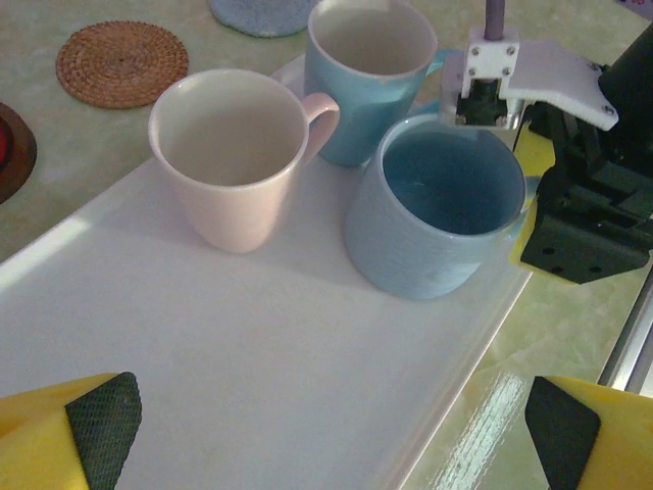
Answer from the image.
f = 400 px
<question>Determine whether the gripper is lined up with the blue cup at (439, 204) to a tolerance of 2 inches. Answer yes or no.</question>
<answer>No</answer>
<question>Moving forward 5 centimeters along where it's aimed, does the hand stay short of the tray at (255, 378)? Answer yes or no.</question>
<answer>Yes</answer>
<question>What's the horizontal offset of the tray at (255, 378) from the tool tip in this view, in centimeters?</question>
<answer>5 centimeters to the left</answer>
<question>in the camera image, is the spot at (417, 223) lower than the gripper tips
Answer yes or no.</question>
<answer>No</answer>
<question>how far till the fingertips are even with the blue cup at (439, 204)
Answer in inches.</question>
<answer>~9 inches</answer>
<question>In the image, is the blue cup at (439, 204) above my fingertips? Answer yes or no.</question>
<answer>Yes</answer>
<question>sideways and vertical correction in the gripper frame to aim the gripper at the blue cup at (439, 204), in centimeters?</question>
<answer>8 centimeters to the right and 6 centimeters down</answer>
